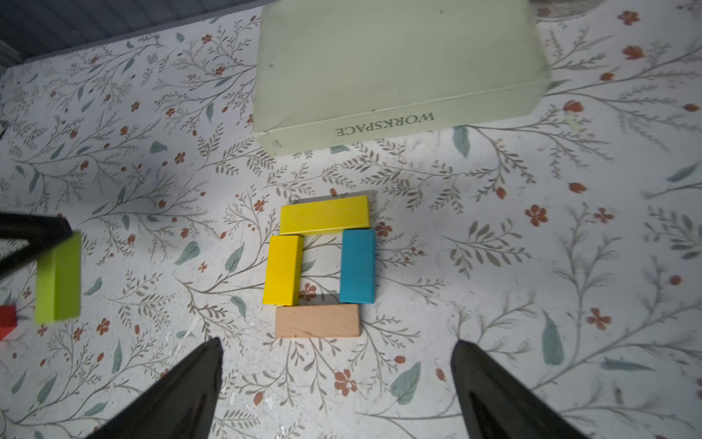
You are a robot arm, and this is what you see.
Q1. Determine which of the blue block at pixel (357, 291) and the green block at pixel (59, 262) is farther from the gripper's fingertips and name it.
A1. The green block.

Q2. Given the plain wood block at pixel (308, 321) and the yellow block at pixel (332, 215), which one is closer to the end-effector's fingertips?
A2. The plain wood block.

